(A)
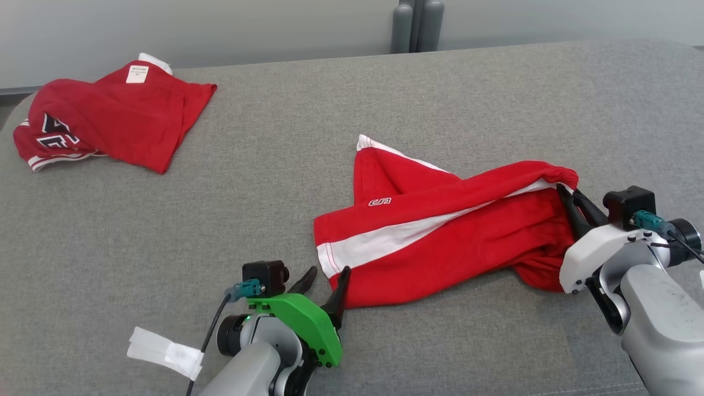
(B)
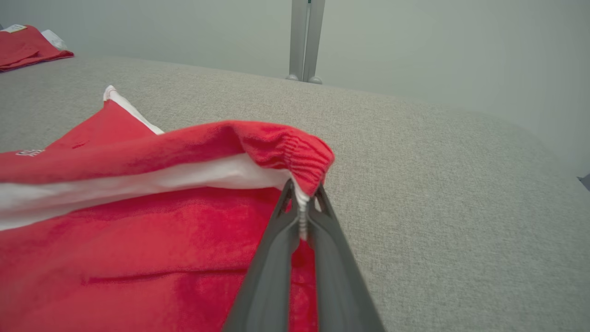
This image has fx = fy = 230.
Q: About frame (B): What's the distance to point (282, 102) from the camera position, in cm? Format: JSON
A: {"answer_cm": 29.1}
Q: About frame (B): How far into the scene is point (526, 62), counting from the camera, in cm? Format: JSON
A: {"answer_cm": 51.4}
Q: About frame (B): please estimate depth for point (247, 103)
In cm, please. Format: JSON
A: {"answer_cm": 28.0}
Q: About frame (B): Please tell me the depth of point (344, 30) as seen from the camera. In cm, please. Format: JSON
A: {"answer_cm": 54.5}
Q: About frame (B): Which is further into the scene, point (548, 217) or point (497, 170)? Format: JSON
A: {"answer": "point (497, 170)"}
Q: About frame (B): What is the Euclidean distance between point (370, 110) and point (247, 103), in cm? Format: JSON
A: {"answer_cm": 16.1}
